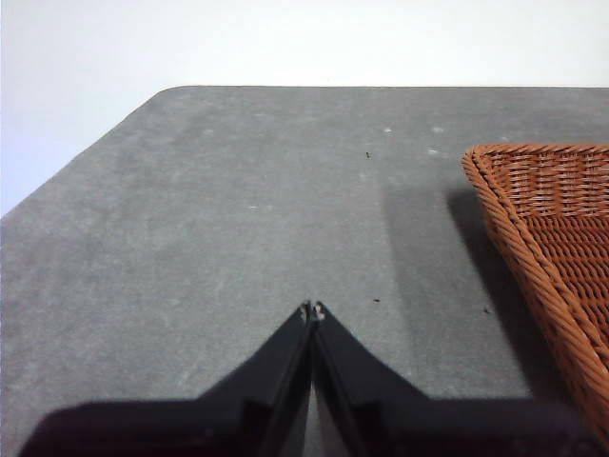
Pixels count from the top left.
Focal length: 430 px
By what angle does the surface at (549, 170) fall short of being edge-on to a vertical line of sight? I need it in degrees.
22
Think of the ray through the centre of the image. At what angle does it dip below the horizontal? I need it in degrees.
34
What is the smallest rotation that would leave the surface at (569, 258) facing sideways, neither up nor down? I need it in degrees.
89
